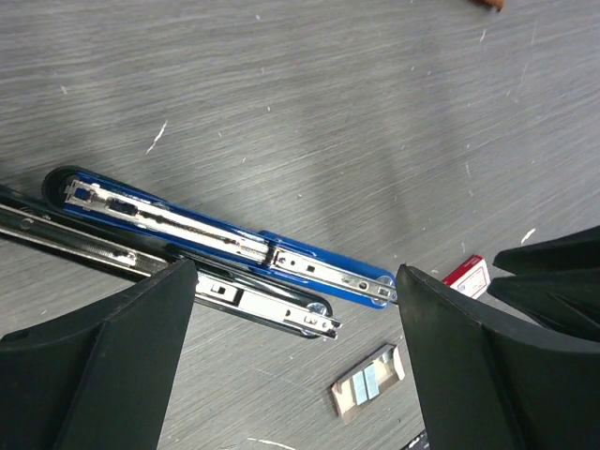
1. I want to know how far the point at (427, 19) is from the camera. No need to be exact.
~34 centimeters
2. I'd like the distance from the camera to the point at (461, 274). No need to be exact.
~40 centimeters
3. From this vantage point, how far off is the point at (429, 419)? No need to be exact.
~11 centimeters
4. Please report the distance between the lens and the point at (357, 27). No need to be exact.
~30 centimeters
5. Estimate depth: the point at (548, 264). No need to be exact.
~26 centimeters
